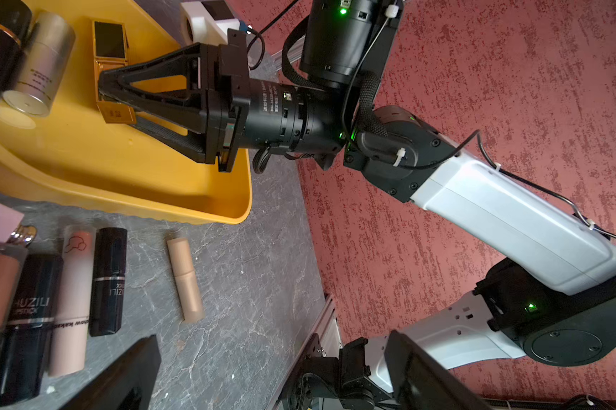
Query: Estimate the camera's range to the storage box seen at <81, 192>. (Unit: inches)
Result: 5.3 inches
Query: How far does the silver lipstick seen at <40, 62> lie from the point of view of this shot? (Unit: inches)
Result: 6.5 inches
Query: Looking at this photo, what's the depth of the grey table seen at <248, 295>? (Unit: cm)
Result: 37.1 centimetres
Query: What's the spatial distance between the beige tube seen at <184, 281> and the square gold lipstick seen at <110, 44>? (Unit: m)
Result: 0.205 metres
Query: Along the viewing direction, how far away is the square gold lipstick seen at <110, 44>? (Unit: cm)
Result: 19.2 centimetres
